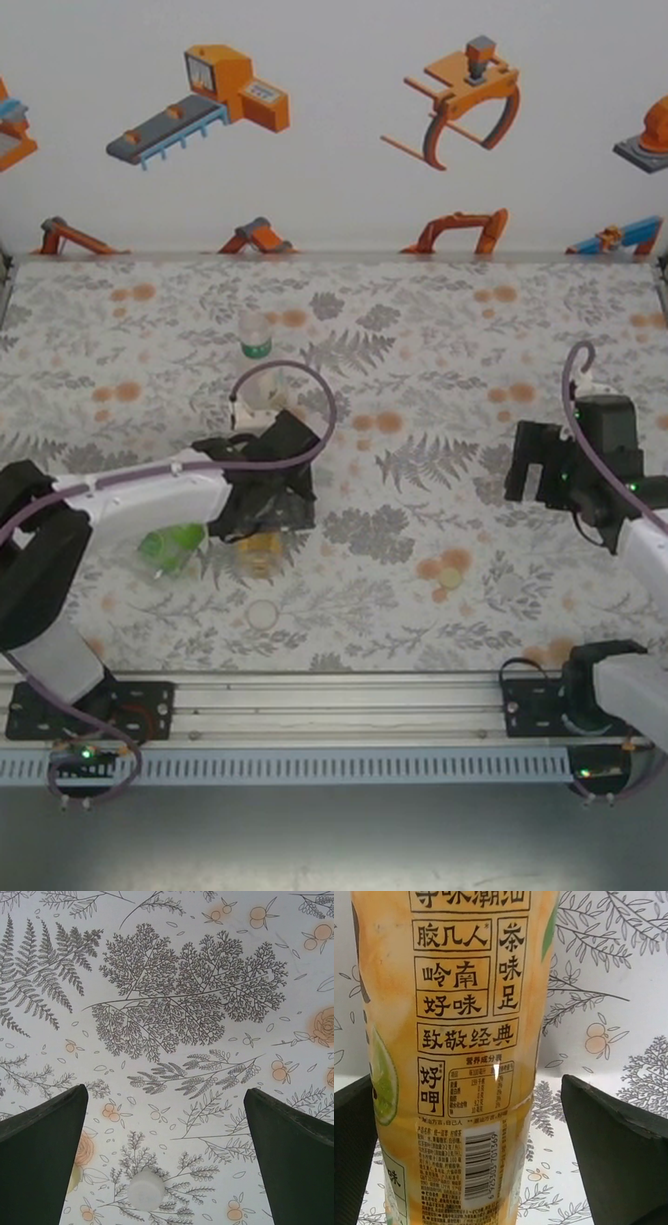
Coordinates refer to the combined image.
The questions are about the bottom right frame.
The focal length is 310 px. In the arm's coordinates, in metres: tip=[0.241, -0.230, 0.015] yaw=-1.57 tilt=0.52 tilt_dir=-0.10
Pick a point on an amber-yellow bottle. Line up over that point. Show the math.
Amber-yellow bottle: at (457, 1008)
Where the gripper would land: (472, 1079)
Gap right in the picture ≈ -0.006 m
Gap up in the picture ≈ 0.049 m
Picture right, in the arm's axes = (cos(yaw), sin(yaw)) = (cos(-1.57), sin(-1.57)) = (0.001, -1.000)
Picture up, in the arm's axes = (-sin(yaw), cos(yaw)) = (1.000, 0.001)
Move = gap right × picture right + gap up × picture up = -0.006 × (0.001, -1.000) + 0.049 × (1.000, 0.001) = (0.049, 0.006) m
Goal = tip + move = (0.241, -0.230) + (0.049, 0.006) = (0.290, -0.224) m
Distance to move = √(0.049² + 0.006²) = 0.049 m
Lined up already (within 0.02 m)? 0.049 ≥ 0.02, so no
